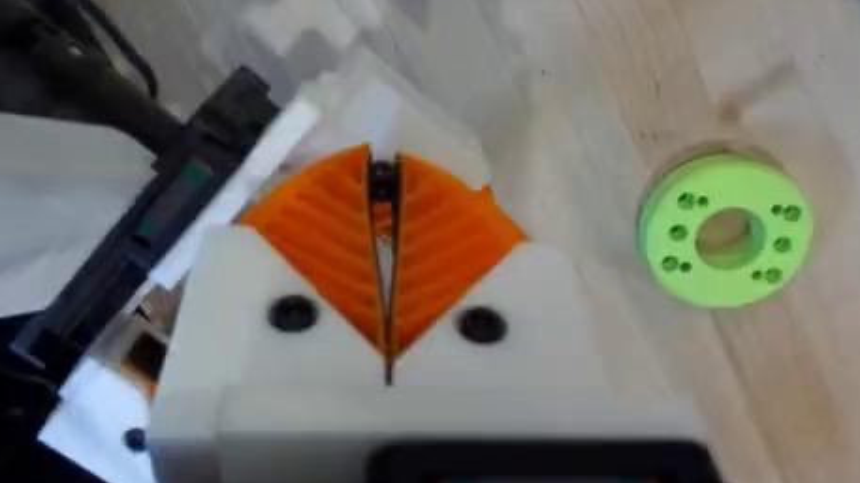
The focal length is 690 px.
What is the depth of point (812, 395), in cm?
42.6
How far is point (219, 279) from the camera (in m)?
0.150
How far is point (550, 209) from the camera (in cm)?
39.9
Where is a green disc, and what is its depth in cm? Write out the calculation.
Position in the image: (727, 215)
Edges: (638, 231), (812, 231)
Size in the image = 812 - 638 = 174 px
Physical size ≈ 9.1 cm
Distance from the camera = focal length · physical size / size in the image = 690 · 9.1 / 174 = 36.1 cm
